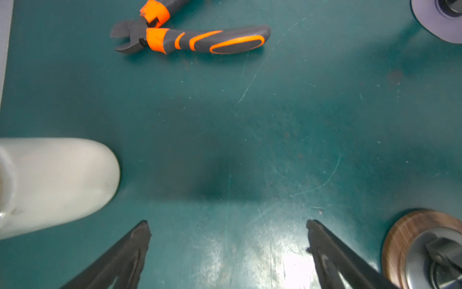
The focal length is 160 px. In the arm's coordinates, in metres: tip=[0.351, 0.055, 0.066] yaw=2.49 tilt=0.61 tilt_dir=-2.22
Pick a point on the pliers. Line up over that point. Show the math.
Pliers: pixel (166, 40)
Spot straight below the gripper: (227, 208)
Gap right in the image ≈ -0.057 m
Gap up in the image ≈ 0.146 m
Image right, in the arm's axes = (cos(yaw), sin(yaw)) = (cos(2.49), sin(2.49)) = (-0.795, 0.606)
Image up, in the arm's axes = (-sin(yaw), cos(yaw)) = (-0.606, -0.795)
Move = gap right * image right + gap up * image up = -0.057 * (-0.795, 0.606) + 0.146 * (-0.606, -0.795) = (-0.043, -0.151) m
New position = tip + move = (0.351, 0.055) + (-0.043, -0.151) = (0.308, -0.096) m
Length of the move = sqrt((-0.043)^2 + (-0.151)^2) = 0.157 m
Lined up to begin with (within 0.02 m)? 0.157 >= 0.02, so no
